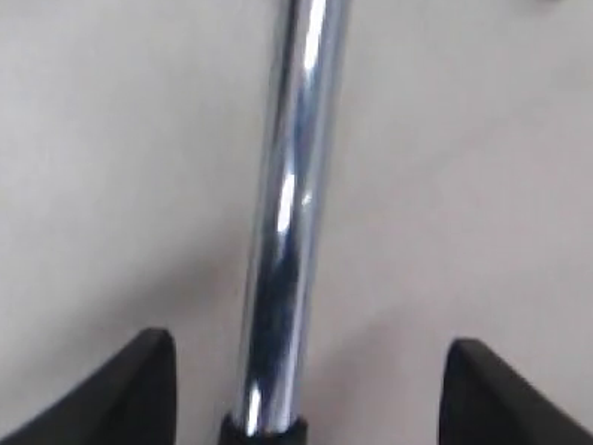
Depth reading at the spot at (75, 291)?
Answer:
14.8 cm
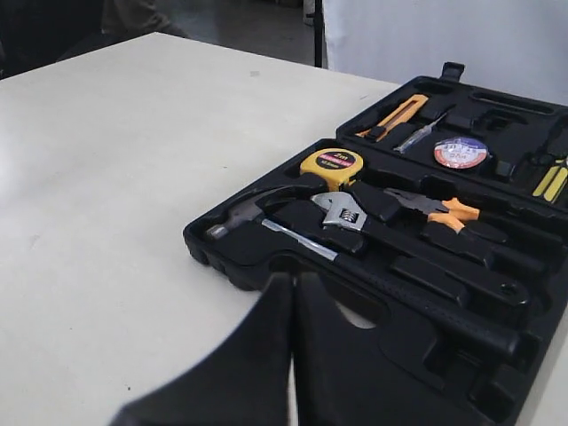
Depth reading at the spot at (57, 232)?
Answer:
42.8 cm
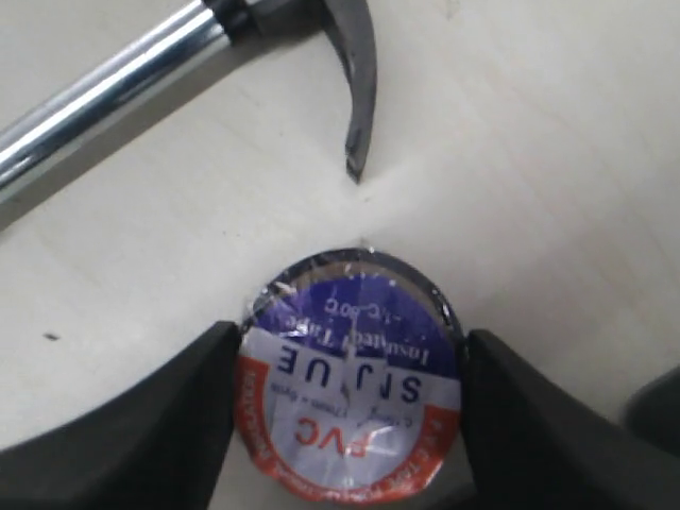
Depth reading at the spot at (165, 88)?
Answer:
14.0 cm
